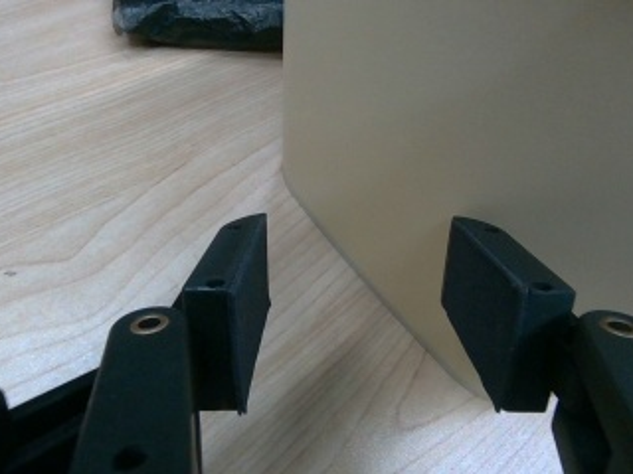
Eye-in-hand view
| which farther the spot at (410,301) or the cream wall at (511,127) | the spot at (410,301) |
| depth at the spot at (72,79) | 199 mm |
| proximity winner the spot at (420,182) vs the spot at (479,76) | the spot at (479,76) |
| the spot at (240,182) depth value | 181 mm |
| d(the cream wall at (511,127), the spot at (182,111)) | 156 mm |
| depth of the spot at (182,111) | 197 mm |
